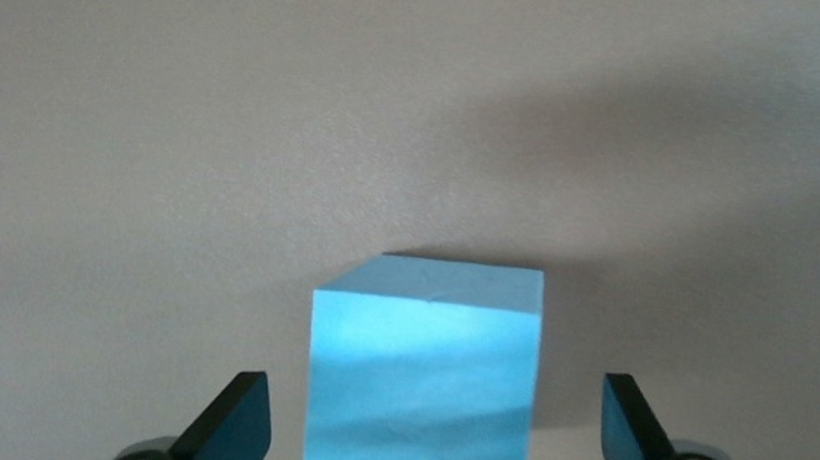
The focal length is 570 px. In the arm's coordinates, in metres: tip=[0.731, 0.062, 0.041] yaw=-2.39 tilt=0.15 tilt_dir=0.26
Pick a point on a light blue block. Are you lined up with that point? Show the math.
Light blue block: at (426, 345)
Going straight down, the gripper lands at: (435, 405)
Offset right in the picture ≈ 0.002 m
Offset up in the picture ≈ 0.023 m
Picture right, in the arm's axes = (cos(yaw), sin(yaw)) = (cos(-2.39), sin(-2.39)) = (-0.731, -0.683)
Picture up, in the arm's axes = (-sin(yaw), cos(yaw)) = (0.683, -0.731)
Move = offset right * picture right + offset up * picture up = 0.002 * (-0.731, -0.683) + 0.023 * (0.683, -0.731) = (0.014, -0.018) m
New position = tip + move = (0.731, 0.062) + (0.014, -0.018) = (0.745, 0.044) m
Length of the move = sqrt(0.014^2 + (-0.018)^2) = 0.023 m
Lined up (within 0.02 m)? 0.023 >= 0.02, so no
